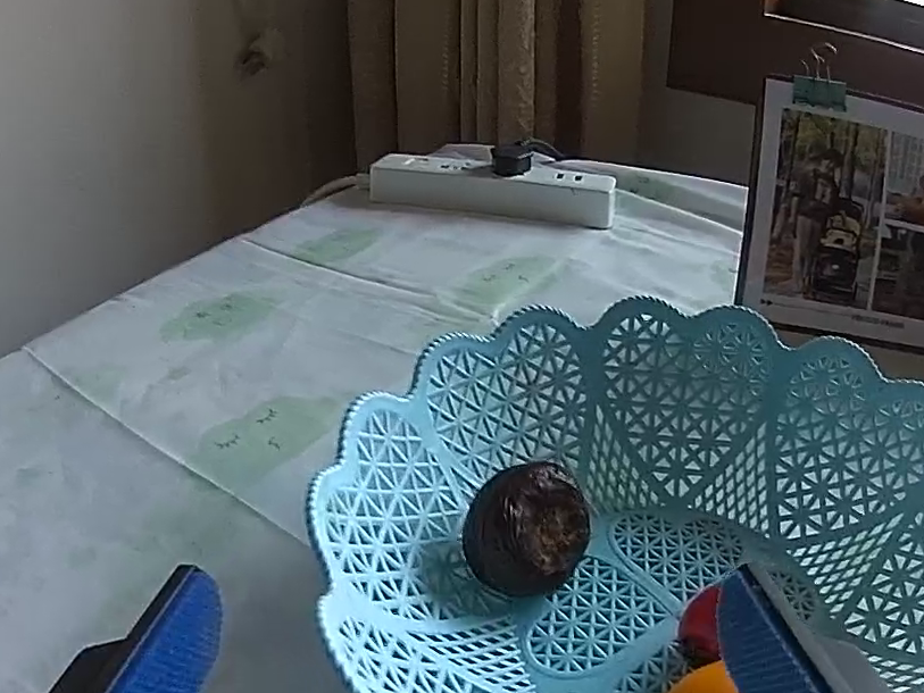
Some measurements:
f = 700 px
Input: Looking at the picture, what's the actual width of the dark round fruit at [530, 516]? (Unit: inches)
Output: 1.6
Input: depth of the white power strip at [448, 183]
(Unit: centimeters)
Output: 50.9
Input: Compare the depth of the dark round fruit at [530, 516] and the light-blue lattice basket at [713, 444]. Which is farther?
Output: light-blue lattice basket
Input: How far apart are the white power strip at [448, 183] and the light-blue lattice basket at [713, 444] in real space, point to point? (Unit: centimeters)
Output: 32.7
